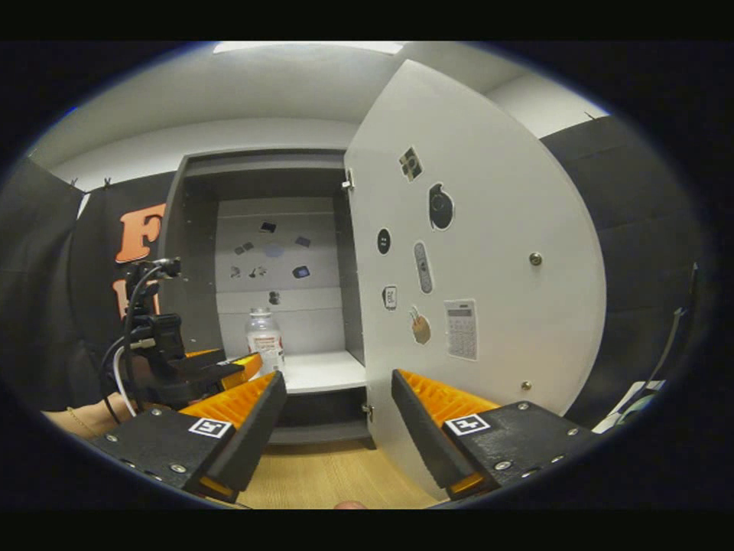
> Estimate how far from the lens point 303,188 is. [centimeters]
66.0 centimeters
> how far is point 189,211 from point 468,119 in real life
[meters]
0.558 meters
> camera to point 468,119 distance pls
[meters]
0.137 meters
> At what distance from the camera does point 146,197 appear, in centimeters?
69.9 centimeters
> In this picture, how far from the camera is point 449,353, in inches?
7.6 inches
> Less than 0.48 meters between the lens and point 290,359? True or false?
False
